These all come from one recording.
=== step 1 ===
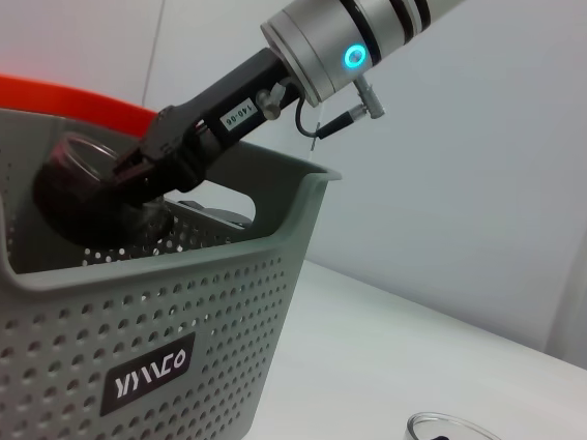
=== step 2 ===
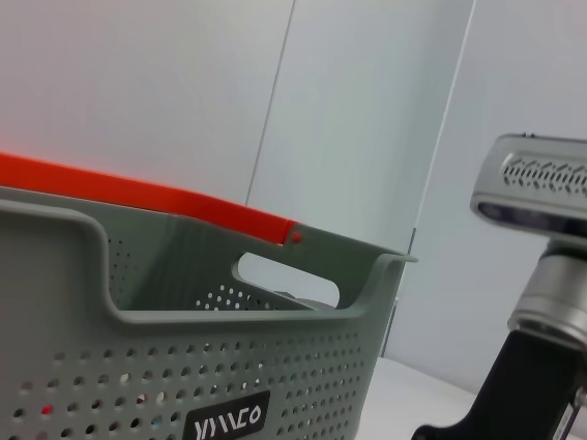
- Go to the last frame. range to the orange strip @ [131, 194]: 54 centimeters
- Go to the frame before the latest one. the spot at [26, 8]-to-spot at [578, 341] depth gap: 36 centimeters
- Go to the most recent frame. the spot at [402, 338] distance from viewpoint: 96 centimeters
